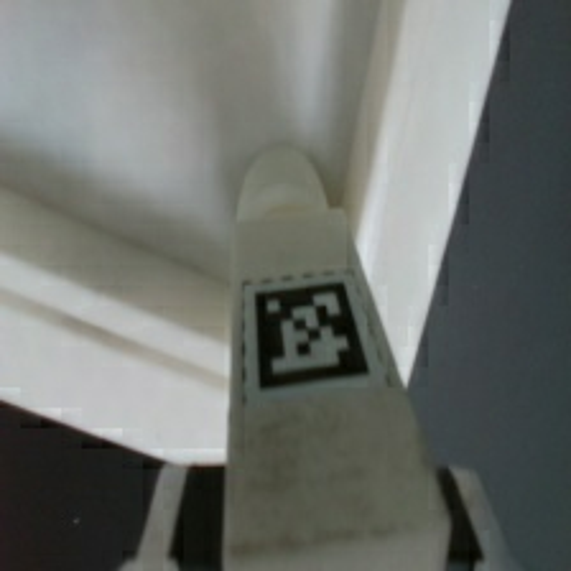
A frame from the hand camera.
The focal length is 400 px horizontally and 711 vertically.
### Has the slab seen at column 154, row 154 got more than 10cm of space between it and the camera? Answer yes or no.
yes

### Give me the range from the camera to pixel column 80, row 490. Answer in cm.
17.7

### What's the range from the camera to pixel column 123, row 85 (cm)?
13.5

